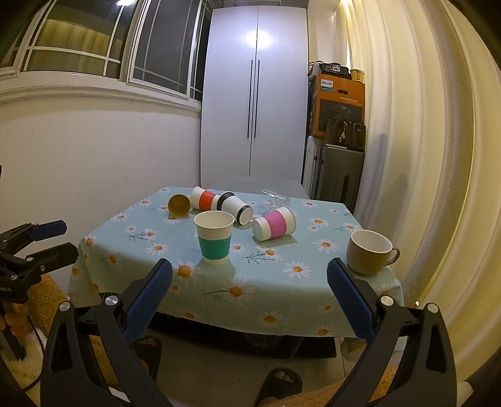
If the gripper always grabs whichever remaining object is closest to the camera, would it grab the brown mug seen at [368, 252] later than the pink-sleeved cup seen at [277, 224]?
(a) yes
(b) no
(b)
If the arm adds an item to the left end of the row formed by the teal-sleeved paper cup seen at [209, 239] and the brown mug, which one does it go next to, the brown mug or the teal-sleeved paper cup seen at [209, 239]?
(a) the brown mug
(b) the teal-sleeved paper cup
(b)
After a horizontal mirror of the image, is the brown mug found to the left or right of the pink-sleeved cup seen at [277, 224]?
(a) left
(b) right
(a)
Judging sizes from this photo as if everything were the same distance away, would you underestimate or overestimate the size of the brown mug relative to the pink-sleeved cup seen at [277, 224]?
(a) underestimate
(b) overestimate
(b)
